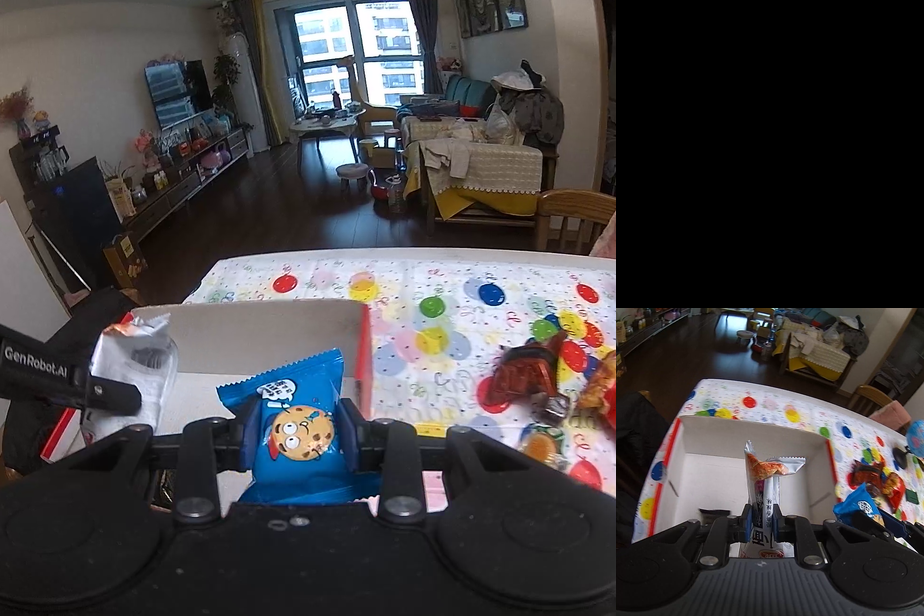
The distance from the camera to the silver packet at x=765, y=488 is 131 mm.
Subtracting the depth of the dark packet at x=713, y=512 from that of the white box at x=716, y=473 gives 60 mm.
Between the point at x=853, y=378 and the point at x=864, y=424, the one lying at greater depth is the point at x=853, y=378.
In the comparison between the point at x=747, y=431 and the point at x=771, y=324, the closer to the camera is the point at x=747, y=431.
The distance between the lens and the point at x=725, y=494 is 322 mm.
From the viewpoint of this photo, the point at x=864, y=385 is 778 mm away.
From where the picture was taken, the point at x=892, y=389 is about 2493 mm away.
